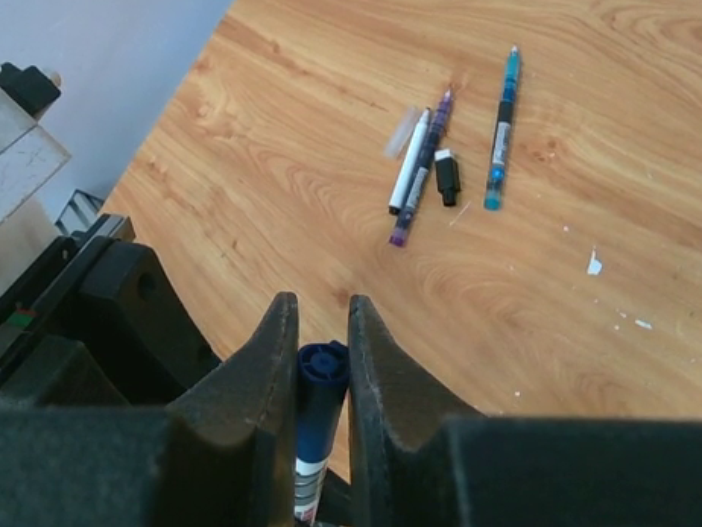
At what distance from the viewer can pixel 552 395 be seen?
339 mm

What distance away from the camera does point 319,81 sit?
513 millimetres

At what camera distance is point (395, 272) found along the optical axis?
0.417 meters

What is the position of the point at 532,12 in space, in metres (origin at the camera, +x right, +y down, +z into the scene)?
(0.129, -0.178, 0.413)

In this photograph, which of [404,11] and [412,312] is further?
[404,11]

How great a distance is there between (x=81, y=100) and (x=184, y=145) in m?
0.144

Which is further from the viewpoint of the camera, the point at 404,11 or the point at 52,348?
the point at 404,11

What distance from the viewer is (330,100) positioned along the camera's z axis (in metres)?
0.500

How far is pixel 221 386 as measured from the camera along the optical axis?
89 millimetres

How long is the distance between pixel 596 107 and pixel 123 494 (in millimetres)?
393

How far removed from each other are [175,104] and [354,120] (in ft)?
0.830

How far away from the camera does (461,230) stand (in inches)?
15.67

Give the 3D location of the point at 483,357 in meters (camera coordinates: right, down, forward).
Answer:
(0.081, 0.057, 0.366)

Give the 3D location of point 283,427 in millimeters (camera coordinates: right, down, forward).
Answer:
(-8, 20, 72)

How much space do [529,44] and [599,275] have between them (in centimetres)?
17.3

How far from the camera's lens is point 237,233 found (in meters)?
0.517

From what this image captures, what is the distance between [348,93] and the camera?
19.33 inches

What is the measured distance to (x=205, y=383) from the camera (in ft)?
0.297

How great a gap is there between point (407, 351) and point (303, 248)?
128 mm

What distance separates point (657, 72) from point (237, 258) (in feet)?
1.118

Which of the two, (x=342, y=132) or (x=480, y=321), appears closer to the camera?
(x=480, y=321)

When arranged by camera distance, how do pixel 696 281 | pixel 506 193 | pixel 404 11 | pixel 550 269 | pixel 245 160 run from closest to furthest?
pixel 696 281, pixel 550 269, pixel 506 193, pixel 404 11, pixel 245 160

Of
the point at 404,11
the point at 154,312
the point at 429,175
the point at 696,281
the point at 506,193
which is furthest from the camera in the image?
the point at 404,11
